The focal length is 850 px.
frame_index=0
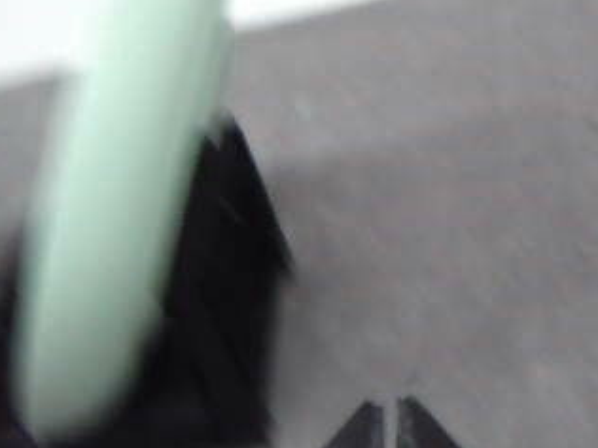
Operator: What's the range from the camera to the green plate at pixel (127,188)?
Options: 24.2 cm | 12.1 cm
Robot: 24.2 cm
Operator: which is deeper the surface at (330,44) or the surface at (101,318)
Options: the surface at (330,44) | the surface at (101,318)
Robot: the surface at (330,44)
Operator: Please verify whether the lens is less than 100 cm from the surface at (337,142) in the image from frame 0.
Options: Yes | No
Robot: Yes
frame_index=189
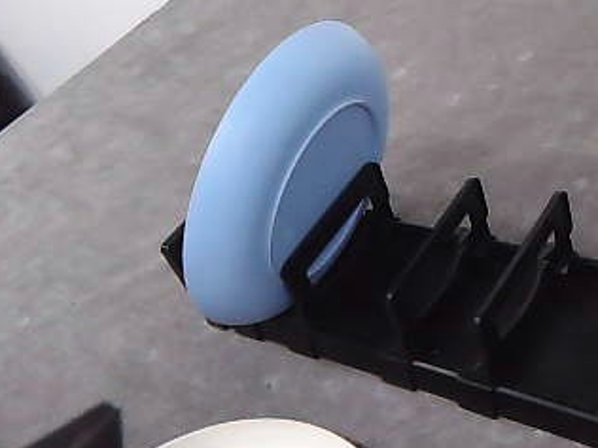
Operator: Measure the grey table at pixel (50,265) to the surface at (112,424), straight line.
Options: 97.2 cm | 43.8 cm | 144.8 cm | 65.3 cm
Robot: 65.3 cm
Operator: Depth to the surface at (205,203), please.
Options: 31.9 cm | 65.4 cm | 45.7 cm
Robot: 45.7 cm
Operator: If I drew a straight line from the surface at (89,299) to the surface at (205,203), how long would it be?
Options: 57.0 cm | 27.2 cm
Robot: 27.2 cm
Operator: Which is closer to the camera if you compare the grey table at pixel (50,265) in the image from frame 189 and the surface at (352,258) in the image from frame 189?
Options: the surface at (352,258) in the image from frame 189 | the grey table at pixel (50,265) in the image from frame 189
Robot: the surface at (352,258) in the image from frame 189
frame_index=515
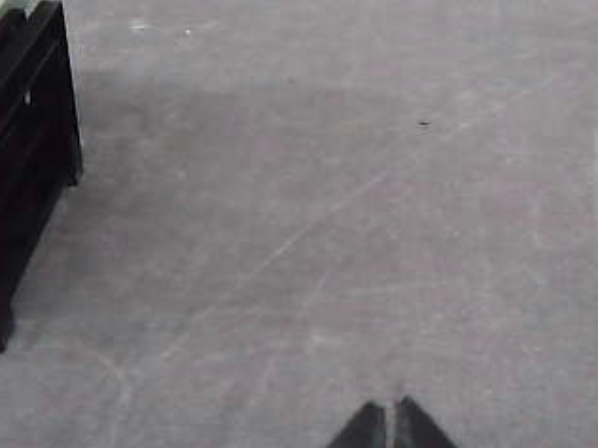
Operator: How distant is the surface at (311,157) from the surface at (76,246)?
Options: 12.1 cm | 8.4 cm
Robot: 12.1 cm
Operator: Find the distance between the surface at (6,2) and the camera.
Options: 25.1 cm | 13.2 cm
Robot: 25.1 cm
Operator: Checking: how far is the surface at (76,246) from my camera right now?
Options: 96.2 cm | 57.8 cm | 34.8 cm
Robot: 34.8 cm
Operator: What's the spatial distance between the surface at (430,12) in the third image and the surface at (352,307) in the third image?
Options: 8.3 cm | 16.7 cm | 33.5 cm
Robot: 33.5 cm
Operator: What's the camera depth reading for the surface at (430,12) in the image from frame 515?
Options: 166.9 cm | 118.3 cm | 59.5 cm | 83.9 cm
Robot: 59.5 cm
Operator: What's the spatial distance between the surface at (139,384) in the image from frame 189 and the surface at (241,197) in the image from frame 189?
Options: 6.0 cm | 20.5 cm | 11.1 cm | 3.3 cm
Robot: 20.5 cm
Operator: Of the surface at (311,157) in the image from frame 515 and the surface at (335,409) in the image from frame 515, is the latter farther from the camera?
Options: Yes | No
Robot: No
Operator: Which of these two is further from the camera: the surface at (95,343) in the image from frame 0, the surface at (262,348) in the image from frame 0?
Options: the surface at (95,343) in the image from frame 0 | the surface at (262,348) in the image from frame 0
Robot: the surface at (262,348) in the image from frame 0
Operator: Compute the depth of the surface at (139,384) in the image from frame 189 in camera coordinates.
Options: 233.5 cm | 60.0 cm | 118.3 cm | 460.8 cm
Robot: 60.0 cm
